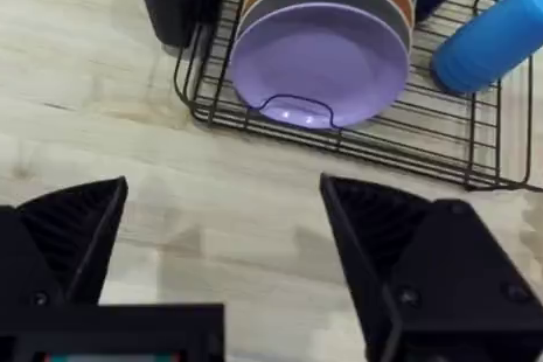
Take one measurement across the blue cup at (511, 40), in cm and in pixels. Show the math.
Actual size: about 6.4 cm
Endpoints: (487, 9), (525, 58)
Size in the image = sqrt((525 - 487)^2 + (58 - 9)^2) = 62 px
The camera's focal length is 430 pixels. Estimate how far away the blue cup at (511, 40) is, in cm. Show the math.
Depth = focal length * actual size / size in the image = 430 * 6.4 / 62 = 44.4 cm
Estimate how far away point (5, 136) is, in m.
0.478
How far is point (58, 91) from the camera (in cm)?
49.8
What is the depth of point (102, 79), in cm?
50.7
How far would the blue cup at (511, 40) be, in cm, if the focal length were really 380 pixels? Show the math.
Depth = focal length * actual size / size in the image = 380 * 6.4 / 62 = 39.2 cm
